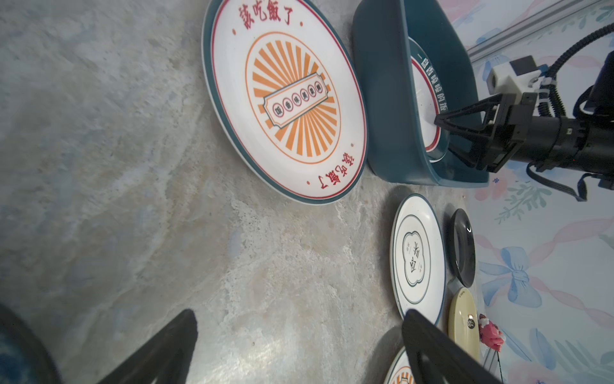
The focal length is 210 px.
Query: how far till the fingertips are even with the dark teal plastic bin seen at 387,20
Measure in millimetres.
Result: 222 millimetres
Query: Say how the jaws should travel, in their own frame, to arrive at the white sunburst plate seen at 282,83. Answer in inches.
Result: 0.7 inches left / 3.4 inches up / 6.0 inches forward
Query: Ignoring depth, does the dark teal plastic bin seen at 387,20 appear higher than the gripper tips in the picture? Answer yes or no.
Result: yes
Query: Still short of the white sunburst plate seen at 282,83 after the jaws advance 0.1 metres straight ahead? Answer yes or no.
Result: yes
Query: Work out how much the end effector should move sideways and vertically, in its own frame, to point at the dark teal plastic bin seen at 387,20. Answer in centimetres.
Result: 9.1 centimetres right / 14.1 centimetres up
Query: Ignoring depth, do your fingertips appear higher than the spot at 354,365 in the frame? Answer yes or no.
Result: yes
